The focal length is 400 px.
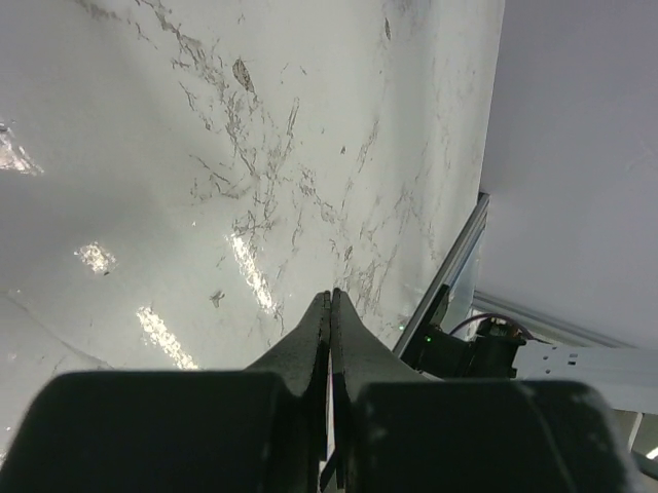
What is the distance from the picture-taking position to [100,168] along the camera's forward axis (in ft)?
0.42

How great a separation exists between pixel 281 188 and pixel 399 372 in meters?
0.15

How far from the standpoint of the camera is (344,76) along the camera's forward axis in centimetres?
22.7

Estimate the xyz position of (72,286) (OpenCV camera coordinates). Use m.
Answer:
(-0.086, 0.012, 0.131)

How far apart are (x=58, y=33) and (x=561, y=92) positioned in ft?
1.96

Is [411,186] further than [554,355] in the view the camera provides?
No

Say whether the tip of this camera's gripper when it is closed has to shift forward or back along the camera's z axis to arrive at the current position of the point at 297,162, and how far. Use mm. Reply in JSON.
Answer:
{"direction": "forward", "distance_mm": 66}

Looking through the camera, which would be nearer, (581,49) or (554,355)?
(554,355)

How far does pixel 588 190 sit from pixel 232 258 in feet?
2.01

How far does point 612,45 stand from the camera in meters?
0.47

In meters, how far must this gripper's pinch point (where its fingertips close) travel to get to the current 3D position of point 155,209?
0.07

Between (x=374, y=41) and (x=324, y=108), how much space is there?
0.06 m

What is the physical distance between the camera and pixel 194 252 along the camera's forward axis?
6.78 inches

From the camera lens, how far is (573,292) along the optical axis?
2.501ft

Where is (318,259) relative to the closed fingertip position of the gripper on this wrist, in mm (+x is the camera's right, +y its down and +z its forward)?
(-9, -11, 117)

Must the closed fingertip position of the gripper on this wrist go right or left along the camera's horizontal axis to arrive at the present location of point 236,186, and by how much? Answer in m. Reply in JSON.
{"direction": "left", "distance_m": 0.043}

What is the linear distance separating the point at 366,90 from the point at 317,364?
8.30 inches

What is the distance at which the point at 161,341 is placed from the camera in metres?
0.17

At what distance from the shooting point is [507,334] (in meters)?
0.54

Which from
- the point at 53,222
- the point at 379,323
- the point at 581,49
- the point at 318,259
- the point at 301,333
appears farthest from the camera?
the point at 581,49

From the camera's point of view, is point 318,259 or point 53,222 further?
point 318,259

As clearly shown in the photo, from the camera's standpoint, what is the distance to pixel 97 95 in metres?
0.12

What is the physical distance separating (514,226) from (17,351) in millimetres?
753

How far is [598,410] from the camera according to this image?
0.03 m

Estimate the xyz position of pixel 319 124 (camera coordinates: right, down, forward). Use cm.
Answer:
(-0.9, -6.7, 22.0)

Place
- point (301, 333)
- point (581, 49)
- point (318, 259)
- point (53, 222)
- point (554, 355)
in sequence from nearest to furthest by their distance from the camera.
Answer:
point (301, 333)
point (53, 222)
point (318, 259)
point (554, 355)
point (581, 49)

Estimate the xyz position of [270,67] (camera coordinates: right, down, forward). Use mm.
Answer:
(-28, -80, 176)
